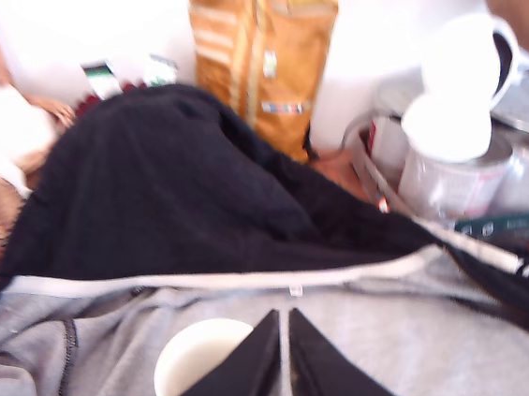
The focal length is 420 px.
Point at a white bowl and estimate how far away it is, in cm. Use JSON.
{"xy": [200, 358], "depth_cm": 30.4}
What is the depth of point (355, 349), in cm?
38.7
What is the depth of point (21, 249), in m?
0.332
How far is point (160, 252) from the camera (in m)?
0.384
